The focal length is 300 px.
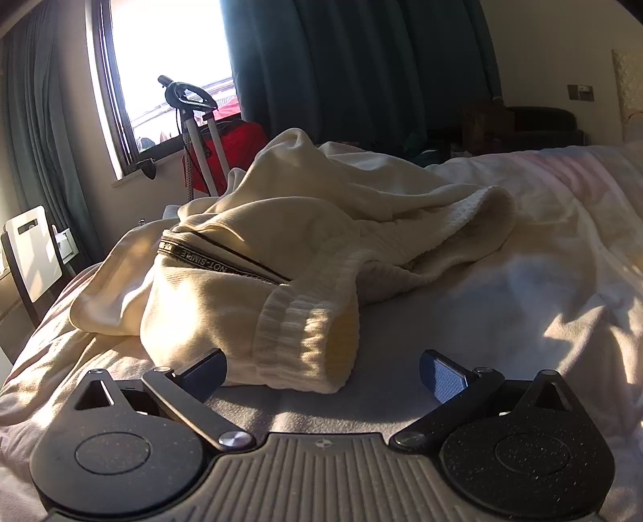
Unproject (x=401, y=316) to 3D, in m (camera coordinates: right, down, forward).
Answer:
(0.055, 0.029, 0.215)

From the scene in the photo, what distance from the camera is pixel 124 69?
1.112 m

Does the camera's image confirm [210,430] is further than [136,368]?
No

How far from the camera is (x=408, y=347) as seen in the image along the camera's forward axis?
188 mm

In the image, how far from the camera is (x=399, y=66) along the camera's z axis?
1205mm

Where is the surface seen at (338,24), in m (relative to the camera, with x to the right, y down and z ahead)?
(0.062, -1.253, 1.081)

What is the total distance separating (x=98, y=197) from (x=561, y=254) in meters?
1.953

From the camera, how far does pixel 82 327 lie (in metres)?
0.257

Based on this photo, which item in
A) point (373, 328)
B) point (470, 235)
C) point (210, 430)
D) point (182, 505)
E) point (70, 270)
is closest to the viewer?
point (182, 505)

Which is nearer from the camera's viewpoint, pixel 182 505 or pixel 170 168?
pixel 182 505

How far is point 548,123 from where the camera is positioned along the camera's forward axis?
2.944 ft

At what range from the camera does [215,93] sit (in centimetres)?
130.0

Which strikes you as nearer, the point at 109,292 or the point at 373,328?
the point at 373,328

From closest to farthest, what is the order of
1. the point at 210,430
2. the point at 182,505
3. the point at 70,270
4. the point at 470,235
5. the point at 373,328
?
the point at 182,505
the point at 210,430
the point at 373,328
the point at 470,235
the point at 70,270

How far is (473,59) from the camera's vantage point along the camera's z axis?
117.5cm

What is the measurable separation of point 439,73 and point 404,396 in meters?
1.659

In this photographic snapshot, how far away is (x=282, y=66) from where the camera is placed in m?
1.143

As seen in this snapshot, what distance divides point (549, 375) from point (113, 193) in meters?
1.868

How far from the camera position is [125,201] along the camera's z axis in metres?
1.366

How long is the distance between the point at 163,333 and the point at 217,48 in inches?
65.66

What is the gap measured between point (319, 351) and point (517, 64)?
184.9 centimetres

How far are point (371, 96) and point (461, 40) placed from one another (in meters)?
0.663

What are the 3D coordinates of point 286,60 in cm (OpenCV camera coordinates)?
(-19.0, -102.7, 113.2)
